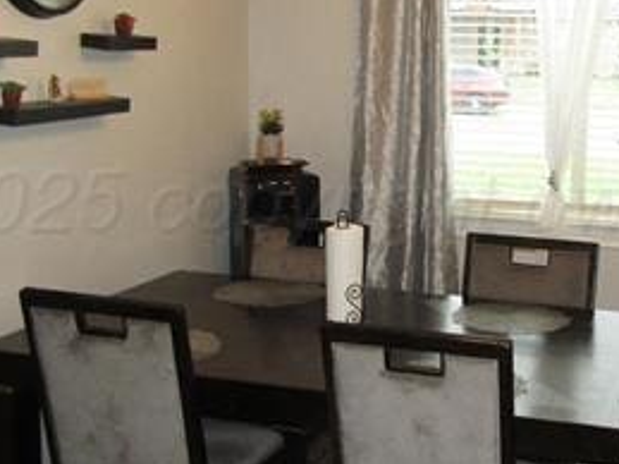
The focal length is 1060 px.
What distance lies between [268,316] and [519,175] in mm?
1599

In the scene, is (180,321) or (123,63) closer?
(180,321)

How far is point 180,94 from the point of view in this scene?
439 cm

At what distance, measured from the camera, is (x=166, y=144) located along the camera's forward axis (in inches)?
170

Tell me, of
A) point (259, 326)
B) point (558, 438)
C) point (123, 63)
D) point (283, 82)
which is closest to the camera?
point (558, 438)

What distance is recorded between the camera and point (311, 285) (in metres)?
3.79

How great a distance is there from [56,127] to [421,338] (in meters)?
1.74

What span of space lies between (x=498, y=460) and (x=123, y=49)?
2.07 meters

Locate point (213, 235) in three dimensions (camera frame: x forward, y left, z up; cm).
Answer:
(471, 40, -1)

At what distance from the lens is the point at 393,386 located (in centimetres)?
252

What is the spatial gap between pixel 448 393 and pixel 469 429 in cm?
10

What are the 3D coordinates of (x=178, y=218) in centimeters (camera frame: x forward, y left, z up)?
(443, 52, 5)

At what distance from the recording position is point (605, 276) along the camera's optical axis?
14.5ft

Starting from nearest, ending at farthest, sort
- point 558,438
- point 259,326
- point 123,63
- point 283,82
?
point 558,438
point 259,326
point 123,63
point 283,82

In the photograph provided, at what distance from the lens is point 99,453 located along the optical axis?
9.72ft

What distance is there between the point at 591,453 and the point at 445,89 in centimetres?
228

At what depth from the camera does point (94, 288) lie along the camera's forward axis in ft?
12.9

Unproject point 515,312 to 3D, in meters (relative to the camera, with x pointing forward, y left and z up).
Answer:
(3.38, -0.66, -0.26)

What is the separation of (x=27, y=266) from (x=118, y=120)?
2.26 feet

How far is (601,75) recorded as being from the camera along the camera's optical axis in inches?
169

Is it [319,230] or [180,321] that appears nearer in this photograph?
[180,321]

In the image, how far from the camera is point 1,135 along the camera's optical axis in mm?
3395

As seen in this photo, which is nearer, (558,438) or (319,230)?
(558,438)
